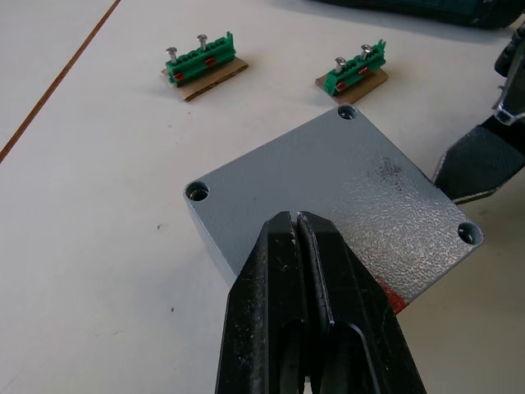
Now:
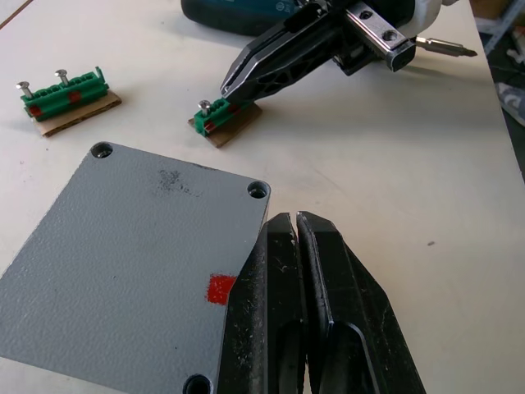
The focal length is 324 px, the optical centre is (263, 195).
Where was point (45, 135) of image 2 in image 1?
[186, 99]
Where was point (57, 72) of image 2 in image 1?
[198, 37]
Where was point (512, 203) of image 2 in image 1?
out of view
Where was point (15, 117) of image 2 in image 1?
[156, 84]
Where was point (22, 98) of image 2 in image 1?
[167, 63]
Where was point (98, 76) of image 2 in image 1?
[229, 41]
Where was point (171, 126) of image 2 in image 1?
[300, 89]
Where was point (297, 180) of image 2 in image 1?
[430, 138]
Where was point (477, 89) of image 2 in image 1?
out of view
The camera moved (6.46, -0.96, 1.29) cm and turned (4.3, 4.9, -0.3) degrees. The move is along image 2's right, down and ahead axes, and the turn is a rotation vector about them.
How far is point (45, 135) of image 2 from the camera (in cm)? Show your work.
Match in image 1: (186, 99)
Lens distortion: small
Without the rotation = (186, 99) rotated by (-4.3, -4.9, 0.3) degrees = (158, 122)
Disparity in x = 158 - 45 = 113 px
Pixels from centre = 158 - 263 = -105 px
Depth = (focal length × move right - pixels from centre × move ahead) / disparity = (324 × 6.46 - (-105) × 1.29) / 113 = (2093.04 - (-135.45)) / 113 = 2228.49 / 113 = 19.7 cm
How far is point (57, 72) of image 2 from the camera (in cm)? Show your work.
Match in image 1: (198, 37)
Lens distortion: small
Without the rotation = (198, 37) rotated by (-4.3, -4.9, 0.3) degrees = (172, 63)
Disparity in x = 172 - 57 = 115 px
Pixels from centre = 172 - 263 = -91 px
Depth = (focal length × move right - pixels from centre × move ahead) / disparity = (324 × 6.46 - (-91) × 1.29) / 115 = (2093.04 - (-117.39)) / 115 = 2210.43 / 115 = 19.2 cm
